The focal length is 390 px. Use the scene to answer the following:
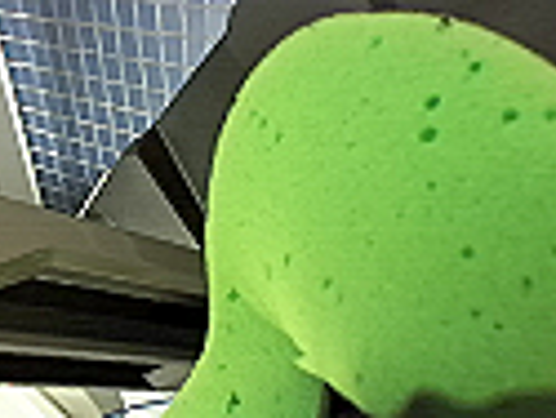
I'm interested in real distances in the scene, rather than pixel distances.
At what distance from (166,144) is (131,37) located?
1.166 ft

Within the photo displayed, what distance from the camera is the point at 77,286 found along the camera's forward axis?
0.230m

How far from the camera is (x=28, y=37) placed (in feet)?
2.834

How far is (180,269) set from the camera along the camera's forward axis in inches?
9.87

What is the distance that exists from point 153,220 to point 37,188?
2.502 feet

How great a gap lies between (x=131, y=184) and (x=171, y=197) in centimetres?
6.2

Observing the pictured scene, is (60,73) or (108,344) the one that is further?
(60,73)

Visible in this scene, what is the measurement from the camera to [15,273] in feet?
0.664

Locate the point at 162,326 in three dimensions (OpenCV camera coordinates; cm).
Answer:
(-6.8, 7.0, 23.4)

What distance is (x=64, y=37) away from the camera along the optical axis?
0.820 m

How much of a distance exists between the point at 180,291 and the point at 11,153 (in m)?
0.986

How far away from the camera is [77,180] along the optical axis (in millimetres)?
1007

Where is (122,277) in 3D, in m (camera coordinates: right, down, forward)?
(-0.090, 0.040, 0.230)

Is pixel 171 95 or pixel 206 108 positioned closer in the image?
pixel 206 108

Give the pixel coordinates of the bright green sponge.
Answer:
(415,211)

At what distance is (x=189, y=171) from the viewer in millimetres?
498

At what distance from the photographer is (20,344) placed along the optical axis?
0.185 m
